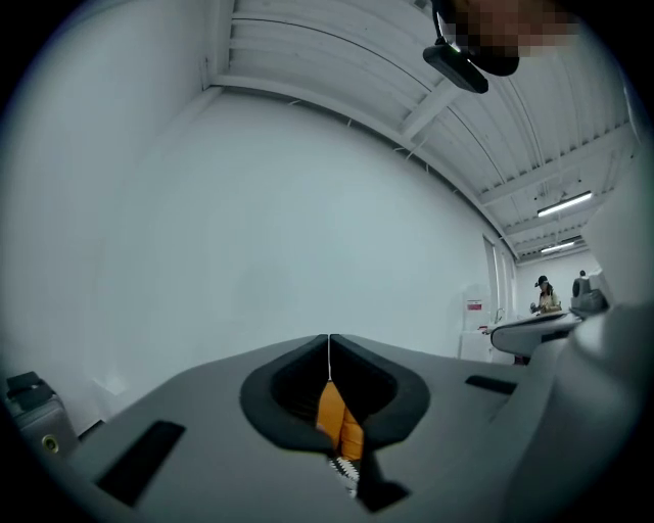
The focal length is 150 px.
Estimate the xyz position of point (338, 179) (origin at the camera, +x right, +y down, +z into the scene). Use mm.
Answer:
(80, -574, 1005)

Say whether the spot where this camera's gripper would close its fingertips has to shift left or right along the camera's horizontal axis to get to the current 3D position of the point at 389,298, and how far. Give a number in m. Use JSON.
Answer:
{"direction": "right", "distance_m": 0.406}

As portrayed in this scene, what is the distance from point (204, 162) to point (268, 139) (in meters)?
0.45

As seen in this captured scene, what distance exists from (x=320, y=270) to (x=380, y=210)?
2.162 ft

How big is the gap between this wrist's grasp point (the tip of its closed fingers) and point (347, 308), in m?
0.78

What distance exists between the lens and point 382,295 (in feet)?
3.12

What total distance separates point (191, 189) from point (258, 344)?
89.6 cm

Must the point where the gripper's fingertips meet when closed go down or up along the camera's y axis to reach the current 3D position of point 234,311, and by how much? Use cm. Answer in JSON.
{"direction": "down", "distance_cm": 18.0}

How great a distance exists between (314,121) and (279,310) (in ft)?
4.90

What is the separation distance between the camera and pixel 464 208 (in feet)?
5.88

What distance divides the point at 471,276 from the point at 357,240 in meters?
1.72

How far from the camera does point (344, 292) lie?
2.815ft

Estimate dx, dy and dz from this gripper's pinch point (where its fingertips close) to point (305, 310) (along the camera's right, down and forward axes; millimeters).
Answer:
(-121, 196, 650)

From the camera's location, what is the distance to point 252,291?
687mm

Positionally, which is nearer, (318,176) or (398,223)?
(318,176)

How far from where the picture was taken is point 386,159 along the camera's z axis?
1.28 metres

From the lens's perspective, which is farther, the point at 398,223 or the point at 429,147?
the point at 429,147

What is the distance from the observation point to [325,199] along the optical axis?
0.93 meters

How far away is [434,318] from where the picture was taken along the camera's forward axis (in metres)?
1.11

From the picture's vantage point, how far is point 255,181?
2.592 feet

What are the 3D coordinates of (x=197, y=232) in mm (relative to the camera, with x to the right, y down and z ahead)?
(-644, -143, 631)

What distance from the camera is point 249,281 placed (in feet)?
2.26

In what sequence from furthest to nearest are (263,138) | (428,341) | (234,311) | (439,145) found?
1. (439,145)
2. (428,341)
3. (263,138)
4. (234,311)

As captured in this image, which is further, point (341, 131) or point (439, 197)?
point (439, 197)

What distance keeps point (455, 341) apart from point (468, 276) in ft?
2.61

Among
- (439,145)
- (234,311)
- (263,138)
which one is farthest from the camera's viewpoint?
(439,145)

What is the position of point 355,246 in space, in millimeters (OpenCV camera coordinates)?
(172, -89, 942)
